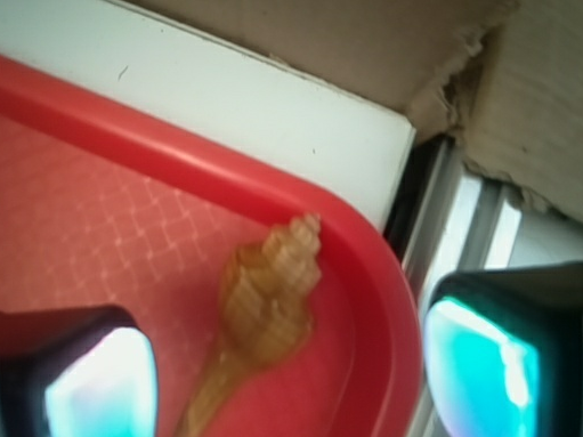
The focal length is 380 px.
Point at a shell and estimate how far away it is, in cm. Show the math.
Pixel: (260, 318)
Edge pixels: (221, 326), (297, 349)
Apparent span = √((297 - 221)² + (349 - 326)²) = 79 px
Actual span ≈ 2.4 cm
Distance = focal length × actual span / apparent span = 380 × 2.4 / 79 = 11.5 cm
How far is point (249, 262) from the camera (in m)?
0.113
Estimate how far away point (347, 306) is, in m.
0.131
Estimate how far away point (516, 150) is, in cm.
12.6
